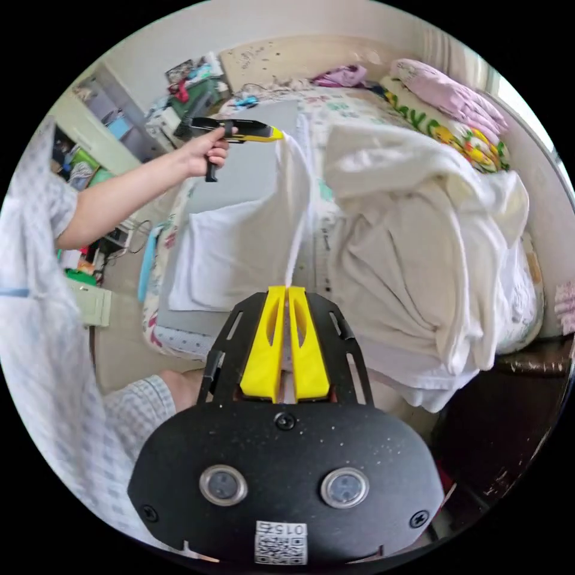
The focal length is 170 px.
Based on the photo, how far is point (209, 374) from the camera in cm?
6.2

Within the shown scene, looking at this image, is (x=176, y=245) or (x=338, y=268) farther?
(x=176, y=245)

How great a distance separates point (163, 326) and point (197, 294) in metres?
0.161

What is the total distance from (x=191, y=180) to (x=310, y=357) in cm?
85.9

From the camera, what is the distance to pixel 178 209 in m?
0.545

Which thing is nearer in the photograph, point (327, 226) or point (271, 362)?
point (271, 362)

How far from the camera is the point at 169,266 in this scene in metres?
0.456

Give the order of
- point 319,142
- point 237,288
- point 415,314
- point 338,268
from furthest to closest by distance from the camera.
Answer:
point 319,142 > point 237,288 > point 338,268 > point 415,314

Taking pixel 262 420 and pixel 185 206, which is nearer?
pixel 262 420

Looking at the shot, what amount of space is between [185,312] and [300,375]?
44.3cm

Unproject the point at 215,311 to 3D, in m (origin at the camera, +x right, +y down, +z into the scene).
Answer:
(-0.179, 0.049, 0.388)

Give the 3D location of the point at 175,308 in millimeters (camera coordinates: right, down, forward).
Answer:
(-318, 48, 411)

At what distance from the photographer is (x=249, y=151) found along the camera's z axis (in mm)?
526

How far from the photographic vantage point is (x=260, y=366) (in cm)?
6.7

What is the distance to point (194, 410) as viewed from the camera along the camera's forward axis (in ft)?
0.148

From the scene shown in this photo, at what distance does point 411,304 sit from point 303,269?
248 mm

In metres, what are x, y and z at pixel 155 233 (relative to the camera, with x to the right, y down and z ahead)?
(-0.822, -0.352, 0.810)

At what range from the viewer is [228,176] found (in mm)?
503

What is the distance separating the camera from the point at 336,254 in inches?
11.99

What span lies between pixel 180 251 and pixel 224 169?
1.177ft

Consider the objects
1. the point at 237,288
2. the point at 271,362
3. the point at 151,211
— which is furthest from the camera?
the point at 151,211

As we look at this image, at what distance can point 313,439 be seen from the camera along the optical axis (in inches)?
1.54

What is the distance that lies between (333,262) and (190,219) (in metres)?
0.491
